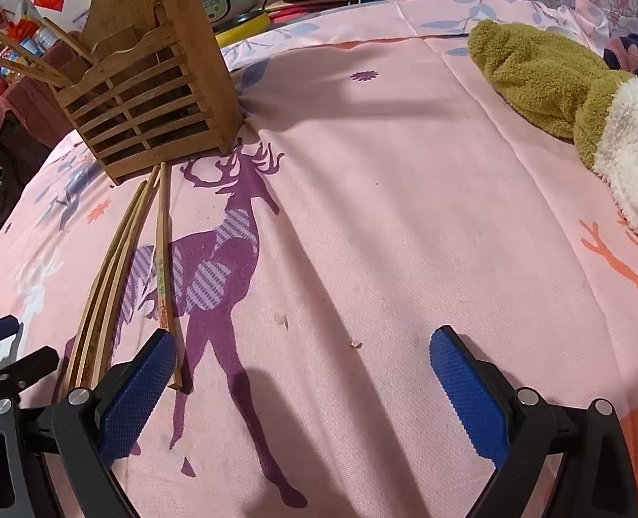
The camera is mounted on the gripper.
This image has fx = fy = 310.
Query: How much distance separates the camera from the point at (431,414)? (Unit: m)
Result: About 0.100 metres
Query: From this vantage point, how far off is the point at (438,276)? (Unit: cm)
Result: About 12.9 centimetres
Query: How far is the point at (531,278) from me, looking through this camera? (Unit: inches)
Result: About 4.6 inches
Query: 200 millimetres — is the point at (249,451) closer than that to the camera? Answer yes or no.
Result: Yes
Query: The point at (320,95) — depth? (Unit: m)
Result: About 0.241 metres
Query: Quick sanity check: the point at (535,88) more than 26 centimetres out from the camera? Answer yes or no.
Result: No
